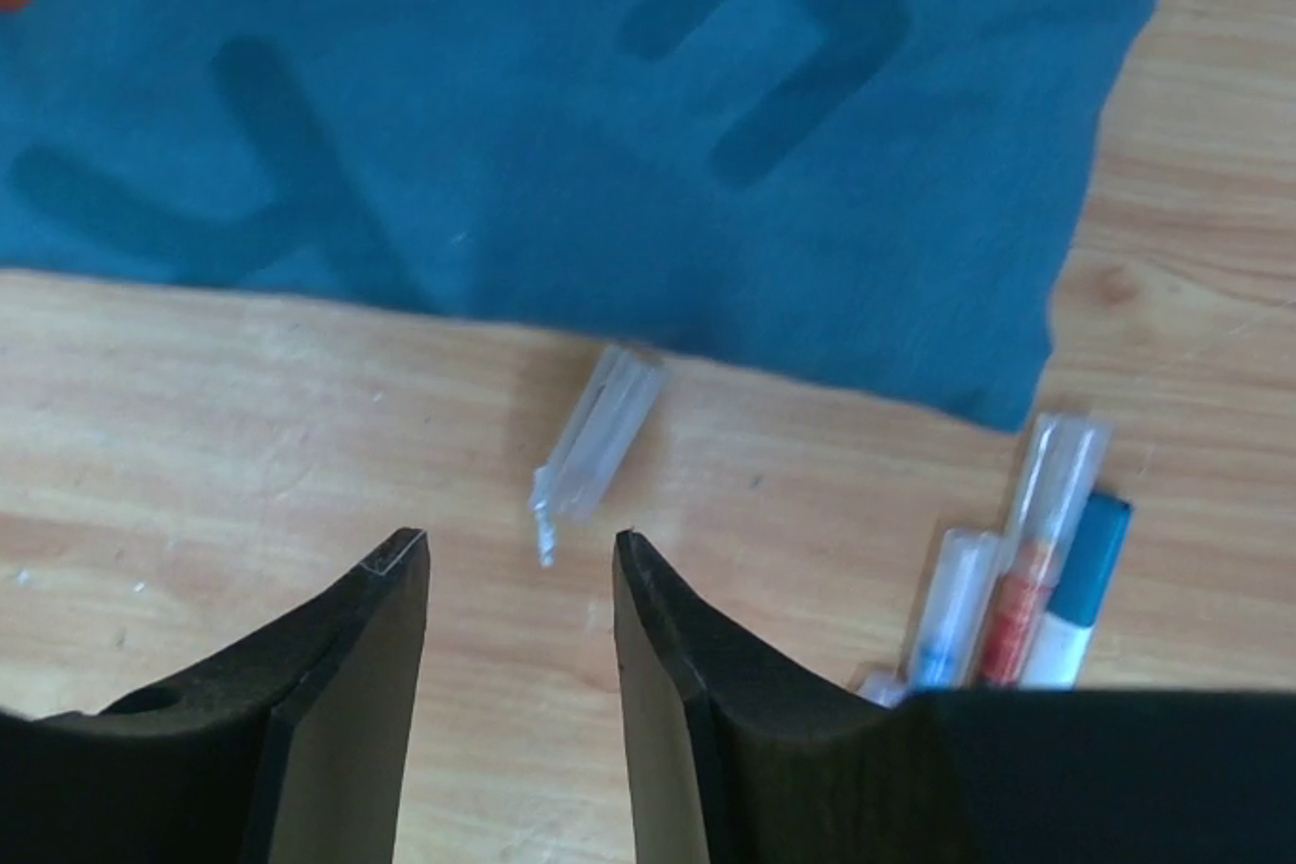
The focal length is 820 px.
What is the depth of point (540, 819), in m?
0.229
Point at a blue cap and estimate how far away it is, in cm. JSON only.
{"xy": [1105, 522], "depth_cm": 18.5}
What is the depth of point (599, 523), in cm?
19.7
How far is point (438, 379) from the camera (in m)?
0.185
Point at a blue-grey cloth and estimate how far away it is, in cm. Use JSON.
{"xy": [753, 180], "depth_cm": 12.4}
